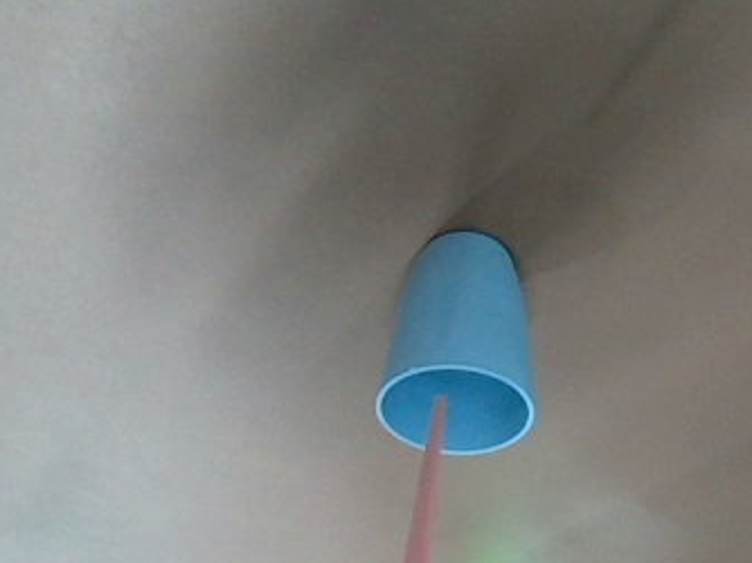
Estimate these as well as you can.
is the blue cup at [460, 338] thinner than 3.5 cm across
Nope.
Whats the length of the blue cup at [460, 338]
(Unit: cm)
Around 12 cm.
